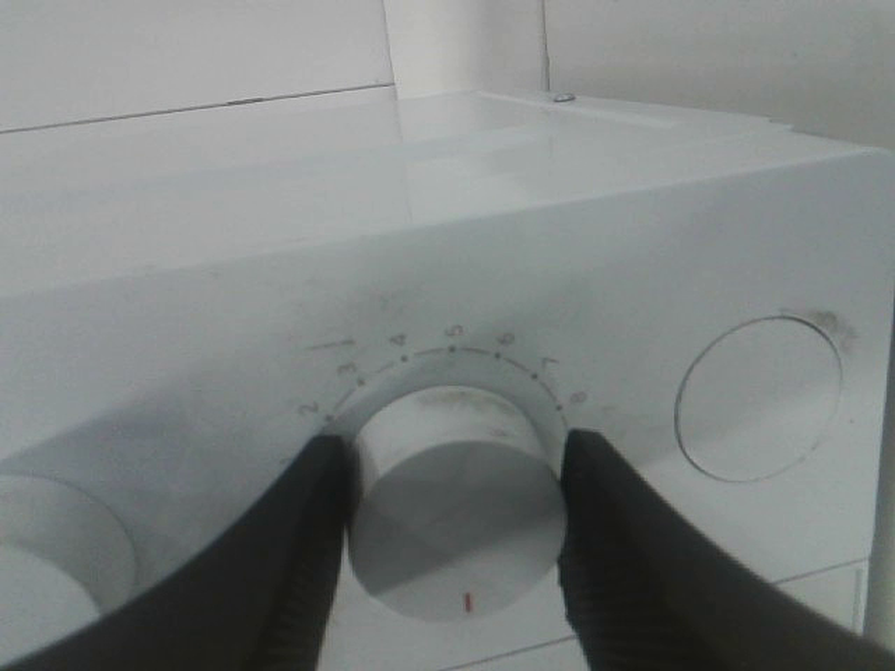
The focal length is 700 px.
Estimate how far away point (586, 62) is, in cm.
31.0
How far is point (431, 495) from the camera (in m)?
0.108
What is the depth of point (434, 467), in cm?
10.7
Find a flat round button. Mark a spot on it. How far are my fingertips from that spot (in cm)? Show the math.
Where the fingertips would meet: pixel (449, 490), depth ~ 12.0 cm
Flat round button: pixel (755, 397), depth ~ 13.6 cm
Forward = object depth - fingertip depth = 13.6 - 12.0 = 1.6 cm
Right of the fingertips ~ 5.9 cm
Down from the fingertips ~ -1.4 cm
Total distance = sqrt(forward**2 + right**2 + down**2) = sqrt(1.6**2 + 5.9**2 + (-1.4)**2) = 6.3 cm
